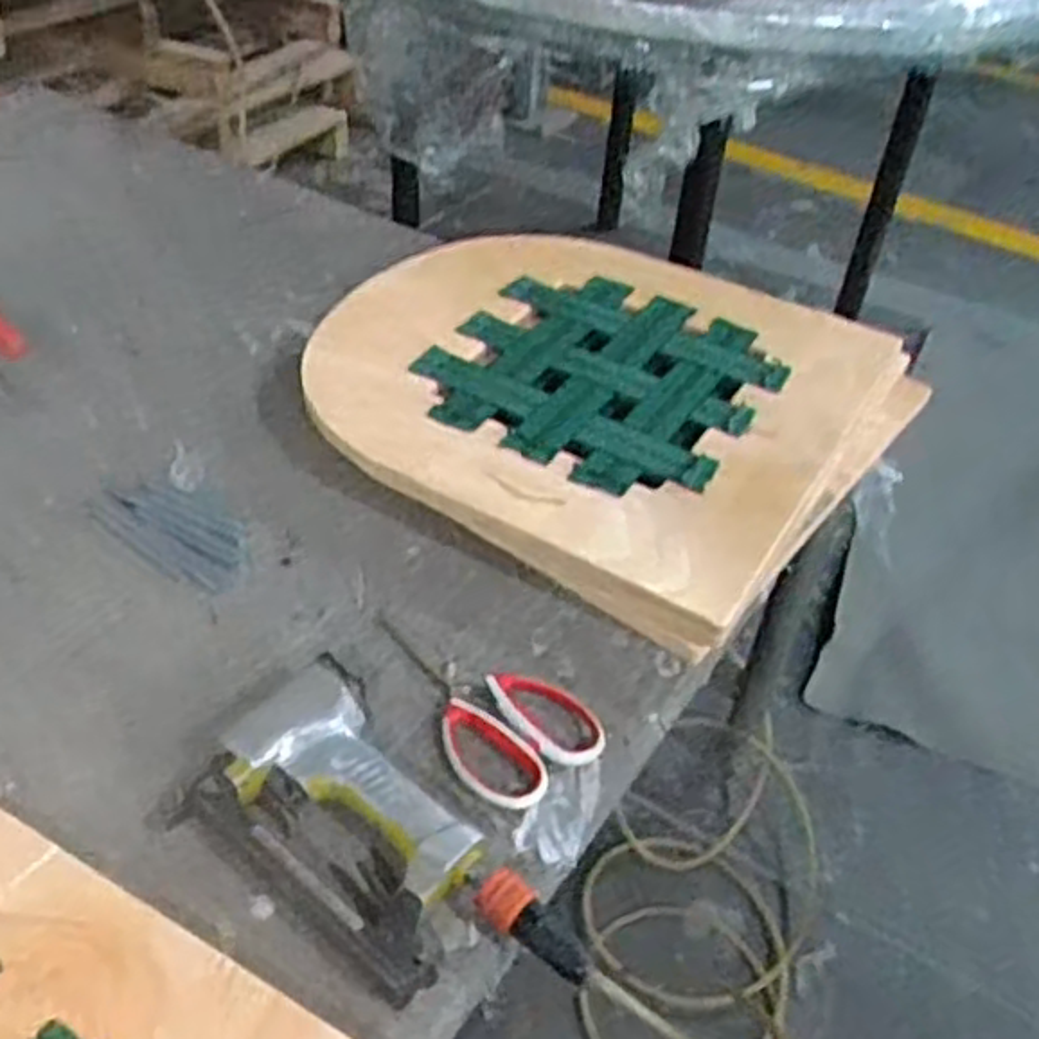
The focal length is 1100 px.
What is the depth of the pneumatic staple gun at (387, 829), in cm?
63.6
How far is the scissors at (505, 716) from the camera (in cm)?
75.2
